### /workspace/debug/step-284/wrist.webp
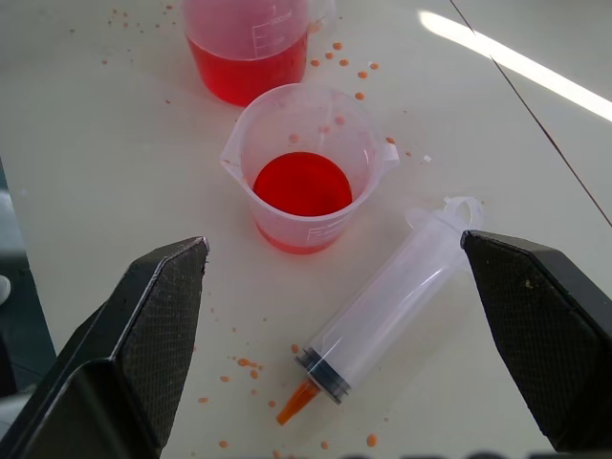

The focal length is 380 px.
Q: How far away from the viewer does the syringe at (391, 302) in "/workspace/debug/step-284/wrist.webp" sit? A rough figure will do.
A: ~230mm.
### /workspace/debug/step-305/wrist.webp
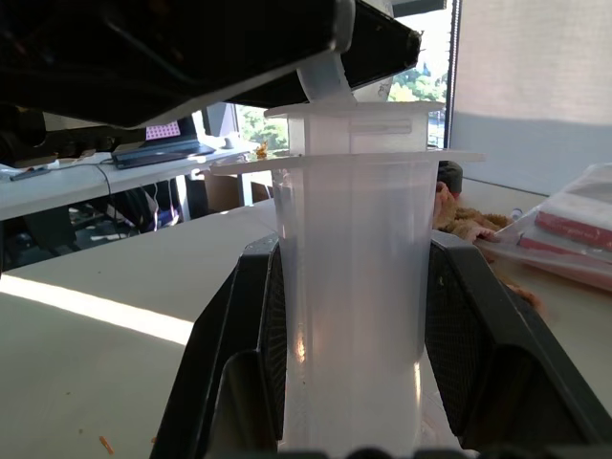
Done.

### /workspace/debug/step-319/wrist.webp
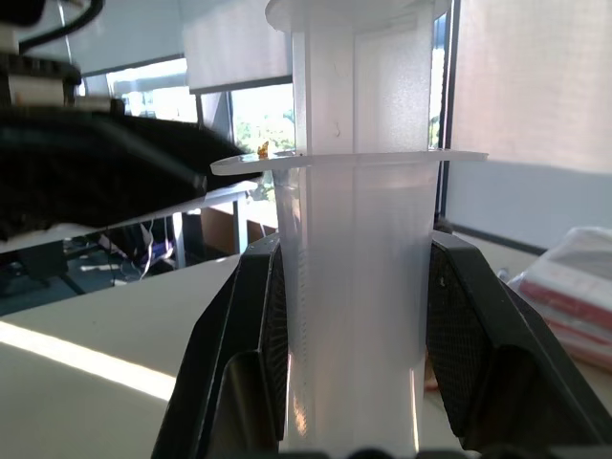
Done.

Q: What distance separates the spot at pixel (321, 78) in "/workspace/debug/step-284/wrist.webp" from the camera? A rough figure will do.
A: ~315mm.
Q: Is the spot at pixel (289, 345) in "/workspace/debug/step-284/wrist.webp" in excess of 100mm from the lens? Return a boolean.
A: True
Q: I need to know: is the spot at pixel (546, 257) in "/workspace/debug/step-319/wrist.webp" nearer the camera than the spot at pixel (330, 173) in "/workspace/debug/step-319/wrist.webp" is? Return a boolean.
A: False
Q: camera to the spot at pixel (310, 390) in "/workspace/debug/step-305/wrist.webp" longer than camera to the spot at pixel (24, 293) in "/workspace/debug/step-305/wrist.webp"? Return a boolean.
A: False
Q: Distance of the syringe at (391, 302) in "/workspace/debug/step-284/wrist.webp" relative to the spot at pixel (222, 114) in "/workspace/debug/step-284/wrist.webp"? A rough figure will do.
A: ~192mm.
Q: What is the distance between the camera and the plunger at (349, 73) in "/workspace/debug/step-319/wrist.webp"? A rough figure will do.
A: ~74mm.
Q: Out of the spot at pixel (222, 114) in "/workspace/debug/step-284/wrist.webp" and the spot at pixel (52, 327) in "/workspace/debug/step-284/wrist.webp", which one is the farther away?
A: The spot at pixel (222, 114) in "/workspace/debug/step-284/wrist.webp".
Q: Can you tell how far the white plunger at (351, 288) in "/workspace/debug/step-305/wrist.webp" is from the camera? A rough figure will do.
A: ~82mm.
